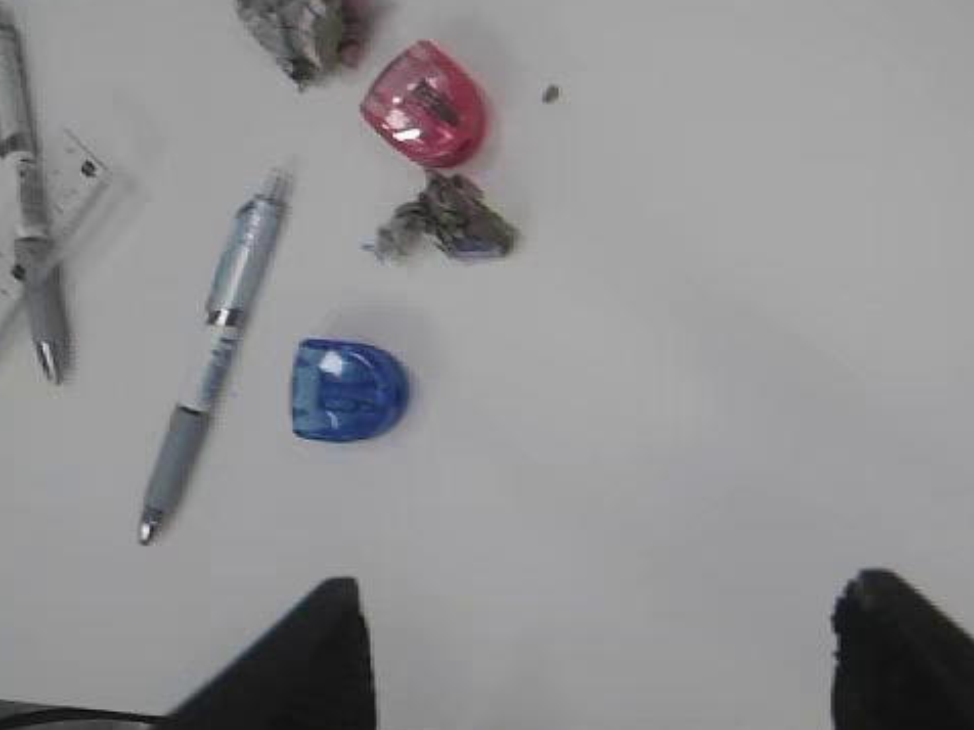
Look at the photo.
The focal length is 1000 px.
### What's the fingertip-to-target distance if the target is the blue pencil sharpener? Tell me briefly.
Straight-line range from the fingertips to the blue pencil sharpener: 258 millimetres.

